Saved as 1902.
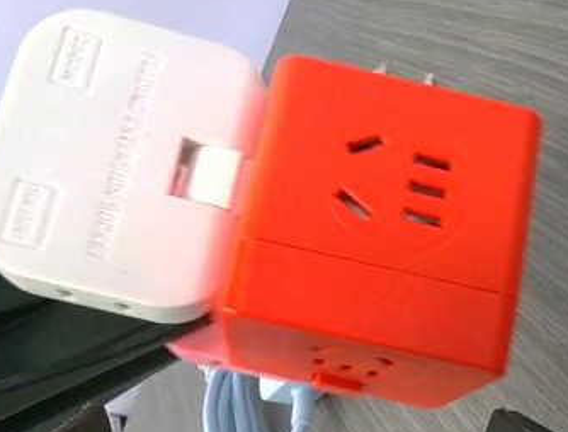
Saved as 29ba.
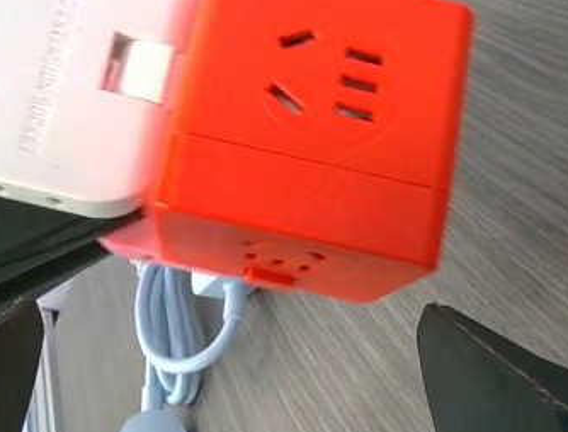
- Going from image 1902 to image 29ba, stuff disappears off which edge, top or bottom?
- Top
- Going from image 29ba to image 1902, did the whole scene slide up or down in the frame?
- Down
